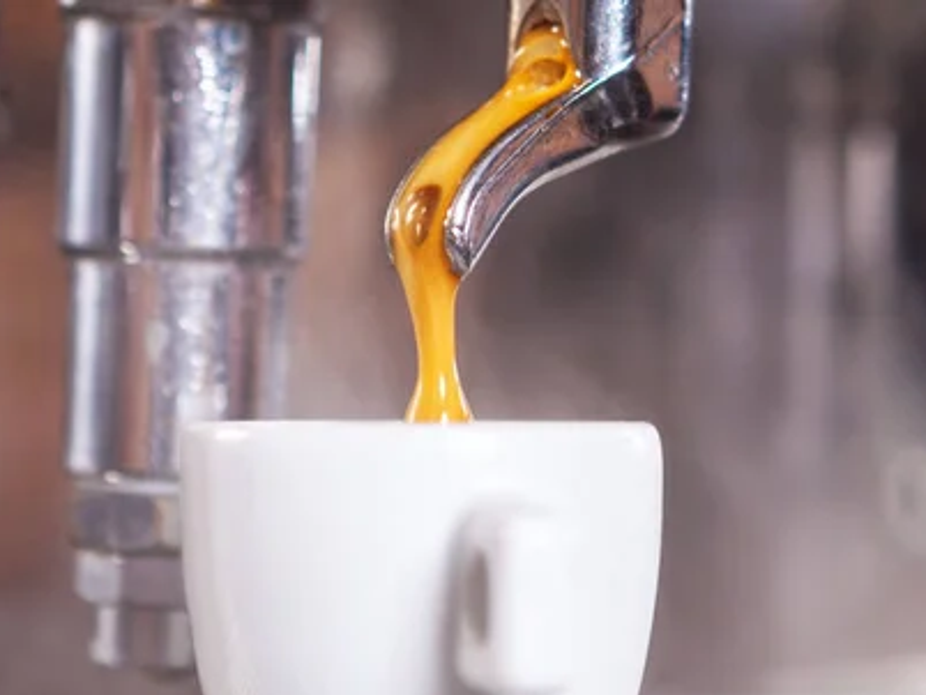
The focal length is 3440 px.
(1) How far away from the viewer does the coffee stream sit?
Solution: 47.6 cm.
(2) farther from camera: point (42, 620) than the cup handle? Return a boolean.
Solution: True
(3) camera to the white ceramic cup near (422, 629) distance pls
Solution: 44.8 cm.
